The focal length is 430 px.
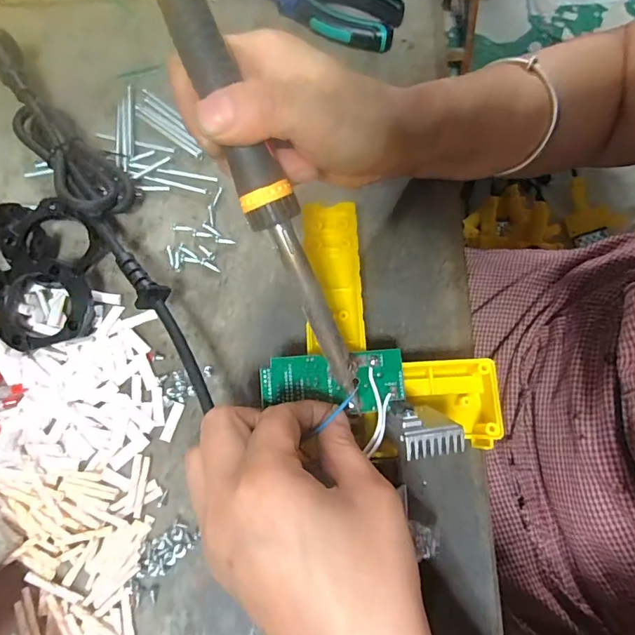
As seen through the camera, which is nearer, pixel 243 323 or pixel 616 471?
pixel 243 323

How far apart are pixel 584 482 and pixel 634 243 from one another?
245 mm

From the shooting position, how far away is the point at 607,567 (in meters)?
0.34

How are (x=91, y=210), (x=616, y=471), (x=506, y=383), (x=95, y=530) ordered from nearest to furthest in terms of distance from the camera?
(x=95, y=530) → (x=91, y=210) → (x=616, y=471) → (x=506, y=383)

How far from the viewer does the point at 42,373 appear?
0.856 feet

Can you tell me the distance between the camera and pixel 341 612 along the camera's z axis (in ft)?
0.44

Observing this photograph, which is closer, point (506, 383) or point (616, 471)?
point (616, 471)

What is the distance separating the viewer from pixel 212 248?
0.949 feet

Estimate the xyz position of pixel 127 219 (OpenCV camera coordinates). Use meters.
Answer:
(-0.130, -0.066, 0.300)

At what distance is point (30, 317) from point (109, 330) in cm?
4.9

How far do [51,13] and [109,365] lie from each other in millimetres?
294

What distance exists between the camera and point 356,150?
196 mm

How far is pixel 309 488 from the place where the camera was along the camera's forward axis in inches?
6.09

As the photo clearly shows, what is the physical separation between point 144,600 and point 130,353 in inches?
5.41

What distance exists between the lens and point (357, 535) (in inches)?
5.82

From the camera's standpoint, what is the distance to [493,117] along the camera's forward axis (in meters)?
0.25

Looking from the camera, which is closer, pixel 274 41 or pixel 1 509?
pixel 274 41

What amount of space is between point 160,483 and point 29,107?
0.27 m

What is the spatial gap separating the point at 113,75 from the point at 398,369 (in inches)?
11.86

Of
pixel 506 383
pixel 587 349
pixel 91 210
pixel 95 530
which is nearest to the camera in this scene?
pixel 95 530

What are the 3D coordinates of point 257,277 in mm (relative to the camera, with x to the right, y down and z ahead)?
(-38, -25, 279)

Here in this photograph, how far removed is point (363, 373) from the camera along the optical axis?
0.764ft

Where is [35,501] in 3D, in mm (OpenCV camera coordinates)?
(-156, 102, 239)
